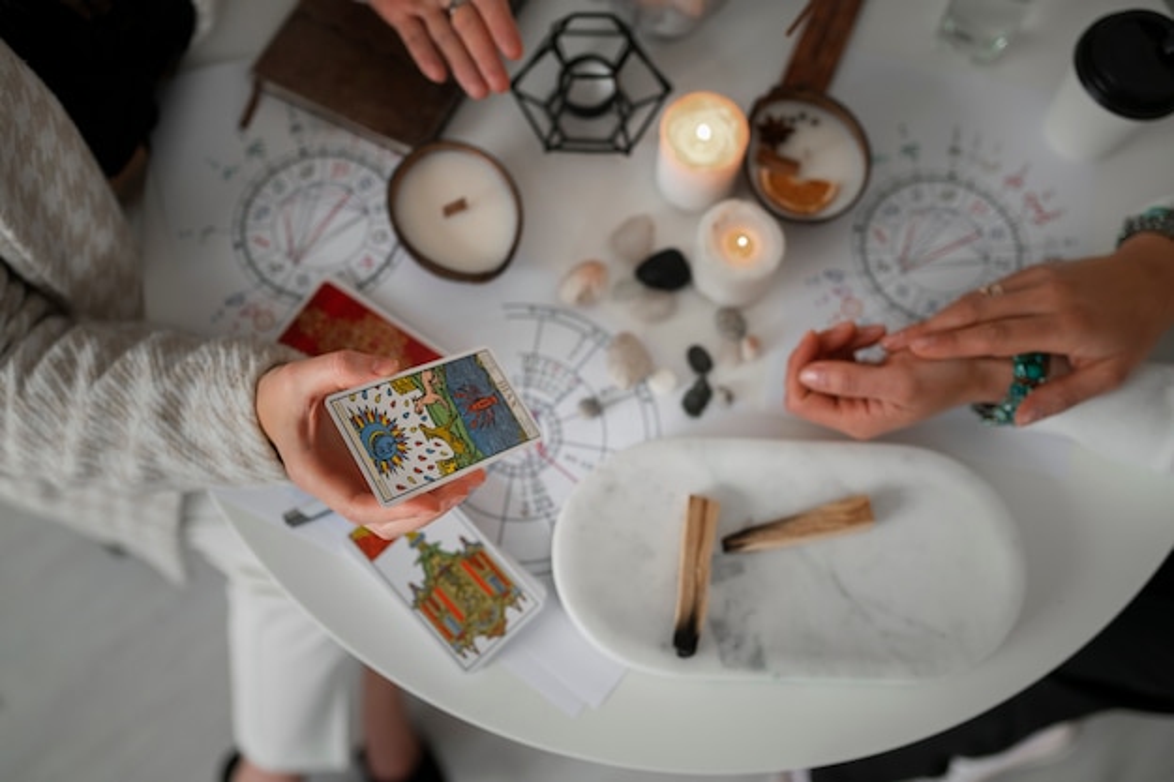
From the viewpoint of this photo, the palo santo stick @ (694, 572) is 0.73 m away.
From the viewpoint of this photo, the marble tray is 0.74 m away.
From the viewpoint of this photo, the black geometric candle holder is 0.83 m away.
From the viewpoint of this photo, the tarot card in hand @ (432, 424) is 0.65 m away.
